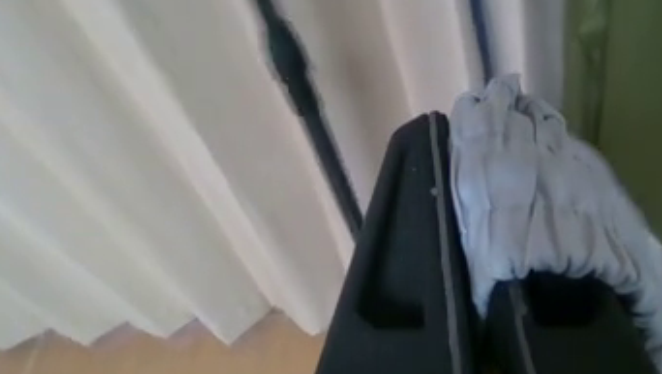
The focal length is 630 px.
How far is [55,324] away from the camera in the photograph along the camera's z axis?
5.040 feet

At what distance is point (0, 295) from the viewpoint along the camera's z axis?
1.458m

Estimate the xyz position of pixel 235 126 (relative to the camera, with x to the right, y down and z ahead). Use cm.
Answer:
(-13.7, -8.6, 92.7)

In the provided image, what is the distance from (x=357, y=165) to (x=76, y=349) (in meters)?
1.051

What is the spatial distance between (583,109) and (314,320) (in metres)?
0.756

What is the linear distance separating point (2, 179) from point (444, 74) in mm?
804

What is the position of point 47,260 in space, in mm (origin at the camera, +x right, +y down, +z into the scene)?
(-566, 147, 1346)

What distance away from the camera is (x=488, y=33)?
2.391 ft

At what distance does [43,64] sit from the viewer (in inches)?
35.99

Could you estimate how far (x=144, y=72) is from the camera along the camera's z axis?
872mm

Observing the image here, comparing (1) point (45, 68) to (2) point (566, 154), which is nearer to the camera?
(2) point (566, 154)

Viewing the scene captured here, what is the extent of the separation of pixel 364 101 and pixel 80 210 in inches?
24.25

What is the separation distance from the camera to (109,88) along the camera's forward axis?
38.57 inches

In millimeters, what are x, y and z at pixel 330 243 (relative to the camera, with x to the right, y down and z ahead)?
(-3, 104, 1184)

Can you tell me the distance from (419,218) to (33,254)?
1382mm

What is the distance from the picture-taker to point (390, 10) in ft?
2.580

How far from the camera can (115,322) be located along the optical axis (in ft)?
5.097

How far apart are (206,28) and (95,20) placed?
0.466 ft

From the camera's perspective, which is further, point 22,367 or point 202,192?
point 22,367

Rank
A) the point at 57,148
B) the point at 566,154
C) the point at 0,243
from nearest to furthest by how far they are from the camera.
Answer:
the point at 566,154 < the point at 57,148 < the point at 0,243

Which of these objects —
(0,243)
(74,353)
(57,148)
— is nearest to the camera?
(57,148)

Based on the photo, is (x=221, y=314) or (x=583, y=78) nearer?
(x=583, y=78)

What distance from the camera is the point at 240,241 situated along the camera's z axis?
1216 mm
